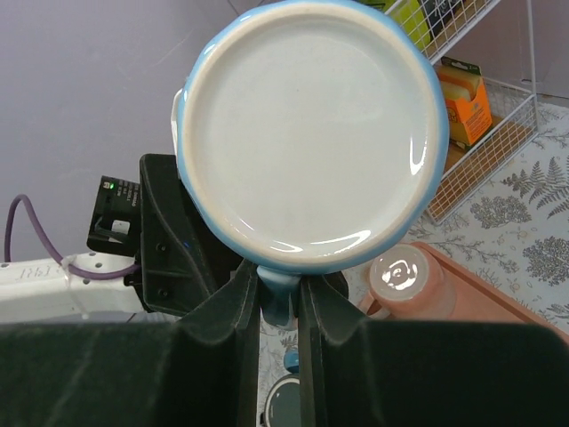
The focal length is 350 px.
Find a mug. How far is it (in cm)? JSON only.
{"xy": [308, 111], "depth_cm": 9.4}
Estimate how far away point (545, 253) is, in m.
0.424
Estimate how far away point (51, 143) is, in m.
0.625
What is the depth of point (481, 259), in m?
0.464
